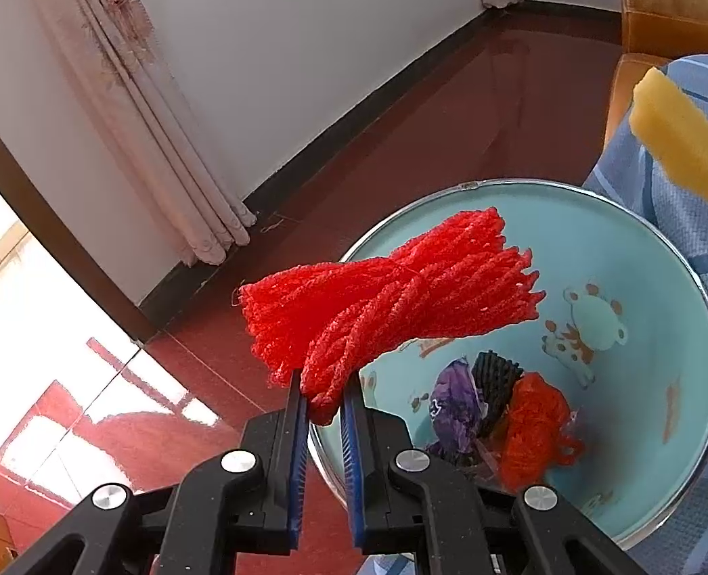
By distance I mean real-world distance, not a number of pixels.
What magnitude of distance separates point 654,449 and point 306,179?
1.33 m

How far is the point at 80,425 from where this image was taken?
0.97 metres

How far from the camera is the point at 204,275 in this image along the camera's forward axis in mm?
1140

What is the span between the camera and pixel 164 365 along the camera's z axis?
3.394 feet

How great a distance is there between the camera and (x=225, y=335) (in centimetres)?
105.3

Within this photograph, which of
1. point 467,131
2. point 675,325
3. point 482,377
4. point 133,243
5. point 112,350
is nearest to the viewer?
point 675,325

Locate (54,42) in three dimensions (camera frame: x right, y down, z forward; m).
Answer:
(-0.611, -0.512, 0.585)

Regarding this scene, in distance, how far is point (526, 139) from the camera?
4.256ft

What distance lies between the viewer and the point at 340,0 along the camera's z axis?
3.966 ft

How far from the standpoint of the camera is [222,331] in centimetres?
106.4

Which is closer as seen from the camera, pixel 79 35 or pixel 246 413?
pixel 79 35

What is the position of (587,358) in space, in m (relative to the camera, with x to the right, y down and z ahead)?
(0.190, 0.057, 0.297)

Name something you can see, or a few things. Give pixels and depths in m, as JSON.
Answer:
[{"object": "pale blue basin", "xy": [626, 267], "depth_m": 0.226}]

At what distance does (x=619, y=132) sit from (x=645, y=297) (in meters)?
0.16

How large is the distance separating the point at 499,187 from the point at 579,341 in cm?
14.9

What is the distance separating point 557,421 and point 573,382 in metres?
0.05

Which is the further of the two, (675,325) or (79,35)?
(79,35)

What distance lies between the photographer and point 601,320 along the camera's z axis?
0.882 ft
